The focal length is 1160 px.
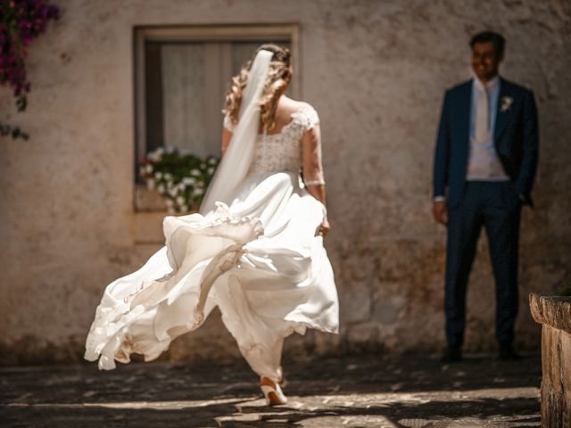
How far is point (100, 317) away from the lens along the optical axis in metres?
6.80

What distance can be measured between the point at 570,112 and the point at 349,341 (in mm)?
2647

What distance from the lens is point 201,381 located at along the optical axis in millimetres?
8398

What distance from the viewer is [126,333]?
6734mm

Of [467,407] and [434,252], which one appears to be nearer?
[467,407]

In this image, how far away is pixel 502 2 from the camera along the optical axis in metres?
9.54

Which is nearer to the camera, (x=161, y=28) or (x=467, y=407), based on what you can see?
(x=467, y=407)

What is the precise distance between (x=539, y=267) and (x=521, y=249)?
0.21 m

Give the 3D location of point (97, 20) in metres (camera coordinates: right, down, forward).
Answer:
(-1.54, -1.58, 9.49)

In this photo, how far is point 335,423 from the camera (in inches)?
248

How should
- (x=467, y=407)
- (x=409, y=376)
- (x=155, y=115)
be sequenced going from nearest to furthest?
(x=467, y=407) < (x=409, y=376) < (x=155, y=115)

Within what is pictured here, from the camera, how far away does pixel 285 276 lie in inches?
269

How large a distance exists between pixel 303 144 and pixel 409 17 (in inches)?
102

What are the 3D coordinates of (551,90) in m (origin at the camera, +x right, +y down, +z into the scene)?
(2.21, -1.03, 9.61)

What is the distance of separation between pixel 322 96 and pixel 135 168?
65.6 inches

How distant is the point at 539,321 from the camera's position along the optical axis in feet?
17.5

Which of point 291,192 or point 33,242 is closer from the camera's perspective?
point 291,192

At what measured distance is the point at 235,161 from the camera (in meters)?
7.38

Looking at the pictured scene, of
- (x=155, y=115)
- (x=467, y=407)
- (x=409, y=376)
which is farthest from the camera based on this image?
(x=155, y=115)

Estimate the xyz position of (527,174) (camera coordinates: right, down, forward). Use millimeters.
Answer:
(1859, -305, 8883)

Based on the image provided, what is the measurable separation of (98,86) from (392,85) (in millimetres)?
2420

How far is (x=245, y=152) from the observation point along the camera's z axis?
7375 mm

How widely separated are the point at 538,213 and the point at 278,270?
3.55 metres
